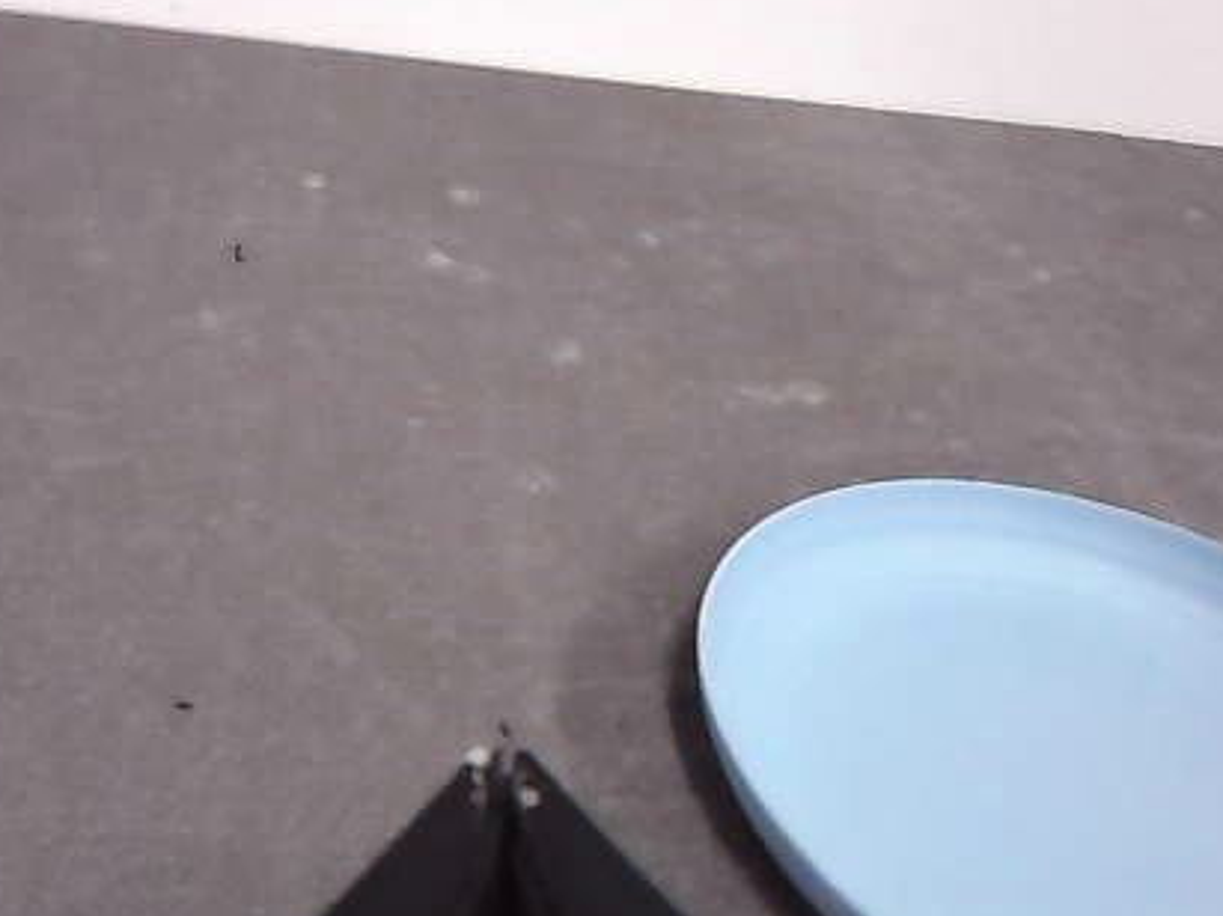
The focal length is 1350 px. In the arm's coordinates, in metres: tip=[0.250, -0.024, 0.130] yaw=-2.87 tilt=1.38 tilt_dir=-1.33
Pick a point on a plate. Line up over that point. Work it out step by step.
Plate: at (1075, 777)
Spot straight below the gripper: below the picture
Offset right in the picture ≈ 0.154 m
Offset up in the picture ≈ 0.142 m
Picture right, in the arm's axes = (cos(yaw), sin(yaw)) = (cos(-2.87), sin(-2.87)) = (-0.963, -0.268)
Picture up, in the arm's axes = (-sin(yaw), cos(yaw)) = (0.268, -0.963)
Move = offset right * picture right + offset up * picture up = 0.154 * (-0.963, -0.268) + 0.142 * (0.268, -0.963) = (-0.110, -0.178) m
New position = tip + move = (0.250, -0.024) + (-0.110, -0.178) = (0.140, -0.202) m
Distance to move = sqrt((-0.110)^2 + (-0.178)^2) = 0.209 m
Lined up already (within 0.02 m)? 0.209 >= 0.02, so no
